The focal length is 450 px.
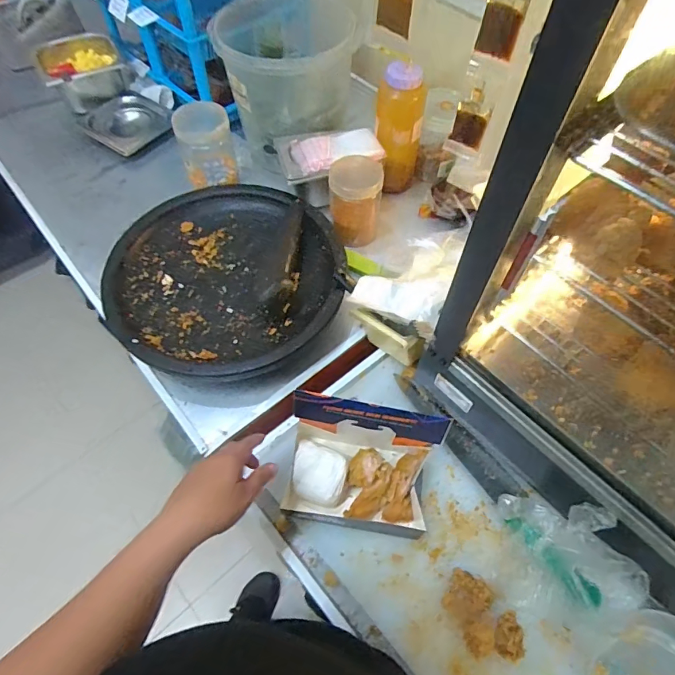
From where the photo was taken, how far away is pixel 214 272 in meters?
0.746

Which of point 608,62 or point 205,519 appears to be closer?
point 608,62

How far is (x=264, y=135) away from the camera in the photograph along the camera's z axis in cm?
87.0

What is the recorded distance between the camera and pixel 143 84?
104.9cm

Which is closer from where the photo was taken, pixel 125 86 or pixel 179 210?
pixel 179 210

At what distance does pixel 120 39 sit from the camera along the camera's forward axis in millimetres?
1014

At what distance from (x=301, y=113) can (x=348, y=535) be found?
2.410 feet

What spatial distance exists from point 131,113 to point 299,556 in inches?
37.92

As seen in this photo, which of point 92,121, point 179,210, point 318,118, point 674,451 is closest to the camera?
point 674,451

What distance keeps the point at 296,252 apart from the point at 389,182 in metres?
0.270

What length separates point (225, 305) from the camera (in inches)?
27.77

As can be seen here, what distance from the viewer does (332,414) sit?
518 millimetres

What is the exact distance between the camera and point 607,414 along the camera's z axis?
1.756 feet

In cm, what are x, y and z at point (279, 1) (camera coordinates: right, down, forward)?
(-10.9, -63.1, 86.3)

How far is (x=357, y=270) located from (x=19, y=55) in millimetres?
1080

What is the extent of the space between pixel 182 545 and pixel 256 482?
0.092 meters

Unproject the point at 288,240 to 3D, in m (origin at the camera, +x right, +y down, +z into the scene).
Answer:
(-0.079, -0.156, 0.731)

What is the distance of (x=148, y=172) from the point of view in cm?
93.1

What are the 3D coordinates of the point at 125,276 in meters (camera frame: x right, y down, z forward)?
(-0.333, -0.094, 0.710)

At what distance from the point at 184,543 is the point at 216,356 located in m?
0.288

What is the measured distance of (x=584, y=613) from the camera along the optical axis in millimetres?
507

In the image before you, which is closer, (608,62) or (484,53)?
(608,62)

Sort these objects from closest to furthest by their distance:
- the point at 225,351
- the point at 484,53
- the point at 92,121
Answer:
the point at 484,53 < the point at 225,351 < the point at 92,121
